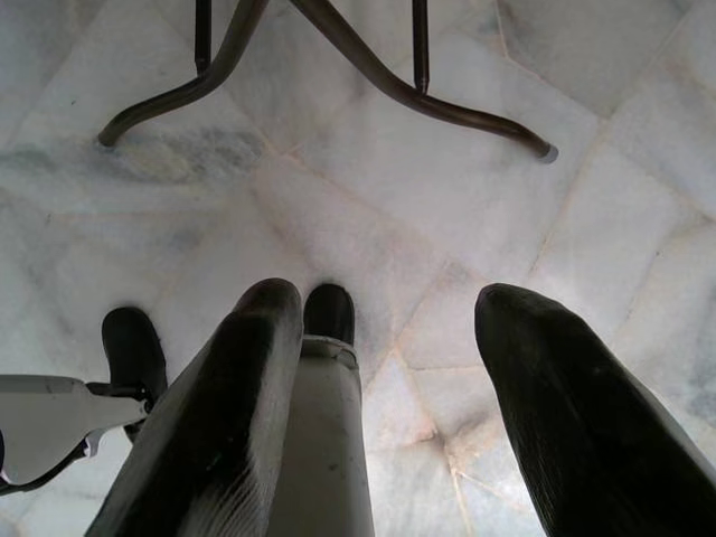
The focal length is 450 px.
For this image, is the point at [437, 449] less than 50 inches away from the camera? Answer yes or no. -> Yes
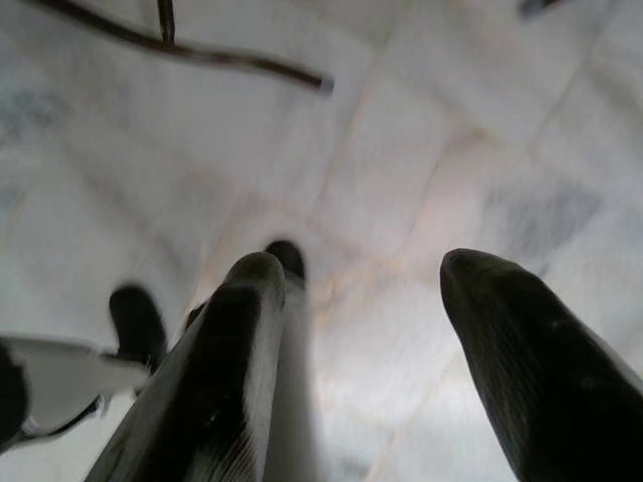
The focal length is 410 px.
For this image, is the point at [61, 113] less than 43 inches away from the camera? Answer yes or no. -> Yes
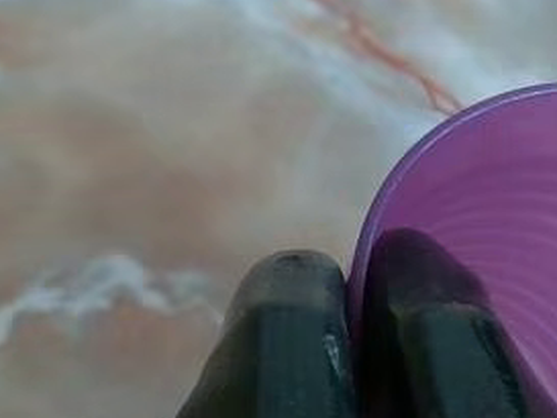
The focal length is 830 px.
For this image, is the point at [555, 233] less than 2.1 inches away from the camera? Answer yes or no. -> No
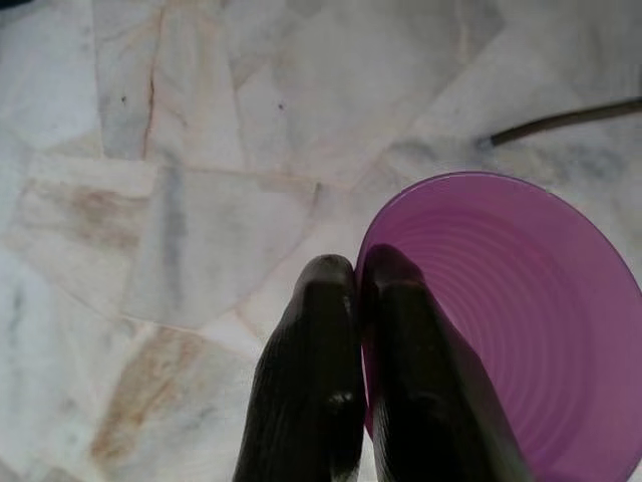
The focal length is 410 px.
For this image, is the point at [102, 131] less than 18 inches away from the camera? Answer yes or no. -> No
